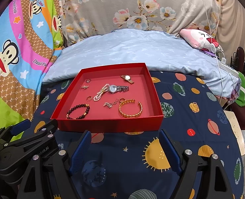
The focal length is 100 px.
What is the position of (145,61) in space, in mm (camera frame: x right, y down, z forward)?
(91, -155, 392)

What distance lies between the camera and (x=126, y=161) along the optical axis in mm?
165

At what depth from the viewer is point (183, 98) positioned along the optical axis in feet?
0.871

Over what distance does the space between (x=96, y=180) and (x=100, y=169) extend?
0.024m

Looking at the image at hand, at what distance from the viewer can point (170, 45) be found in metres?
0.634

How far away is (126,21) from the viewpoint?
2.759 ft

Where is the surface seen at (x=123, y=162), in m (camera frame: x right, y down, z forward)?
(0.001, 0.116, 0.163)

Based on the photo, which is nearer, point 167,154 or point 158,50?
point 167,154

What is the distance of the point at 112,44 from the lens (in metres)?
0.656

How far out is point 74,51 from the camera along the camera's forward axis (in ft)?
2.187

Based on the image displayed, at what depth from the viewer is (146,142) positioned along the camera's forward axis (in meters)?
0.187

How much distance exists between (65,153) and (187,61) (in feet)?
1.765

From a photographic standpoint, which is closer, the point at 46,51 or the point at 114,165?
the point at 114,165

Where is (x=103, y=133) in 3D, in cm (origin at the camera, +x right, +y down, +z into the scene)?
(-4.2, 7.2, 21.2)

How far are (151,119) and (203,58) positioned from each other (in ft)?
2.094

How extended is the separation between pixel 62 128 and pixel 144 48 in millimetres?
561

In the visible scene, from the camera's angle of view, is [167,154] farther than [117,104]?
No

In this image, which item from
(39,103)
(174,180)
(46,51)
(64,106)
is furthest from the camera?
(46,51)

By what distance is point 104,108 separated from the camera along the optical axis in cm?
26.7

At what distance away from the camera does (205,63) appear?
0.403m

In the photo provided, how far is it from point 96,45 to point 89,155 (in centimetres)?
73.4

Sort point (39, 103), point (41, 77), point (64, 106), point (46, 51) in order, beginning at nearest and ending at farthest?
1. point (64, 106)
2. point (39, 103)
3. point (41, 77)
4. point (46, 51)

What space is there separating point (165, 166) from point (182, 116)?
0.131 meters
